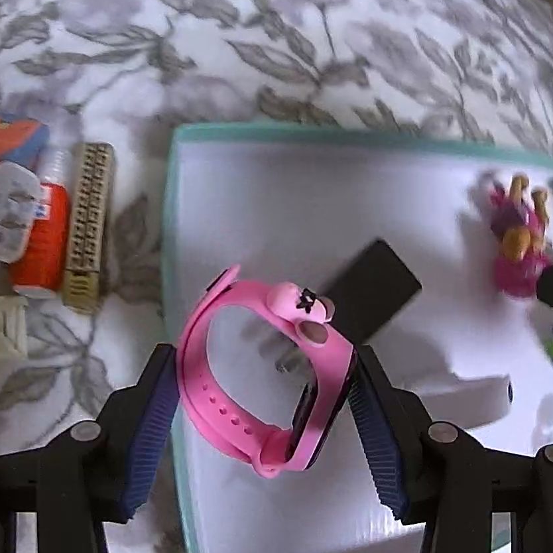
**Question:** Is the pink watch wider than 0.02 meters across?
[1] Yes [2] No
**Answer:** [1]

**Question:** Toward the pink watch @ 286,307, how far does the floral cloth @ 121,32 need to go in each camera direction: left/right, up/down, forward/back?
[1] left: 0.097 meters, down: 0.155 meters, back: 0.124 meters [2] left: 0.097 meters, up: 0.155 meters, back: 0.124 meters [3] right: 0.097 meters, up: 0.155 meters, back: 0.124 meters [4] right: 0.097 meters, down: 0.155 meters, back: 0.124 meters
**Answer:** [4]

